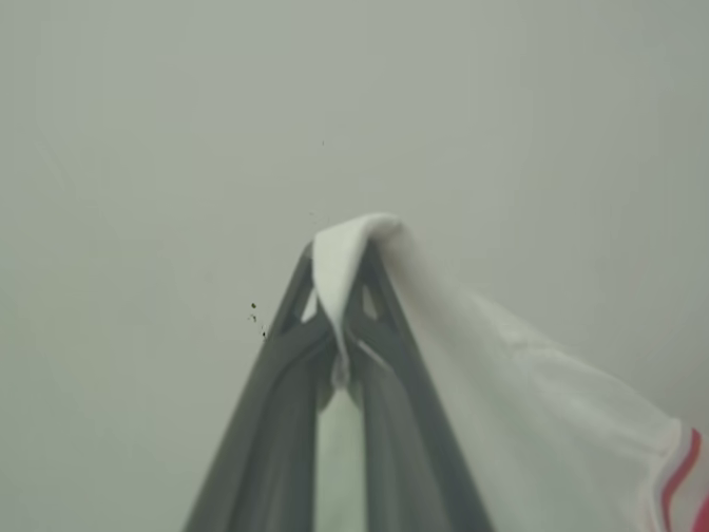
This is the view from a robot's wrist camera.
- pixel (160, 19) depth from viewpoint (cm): 42
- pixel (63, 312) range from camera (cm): 42
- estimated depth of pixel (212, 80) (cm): 43
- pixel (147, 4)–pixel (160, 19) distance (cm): 2
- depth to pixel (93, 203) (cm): 42
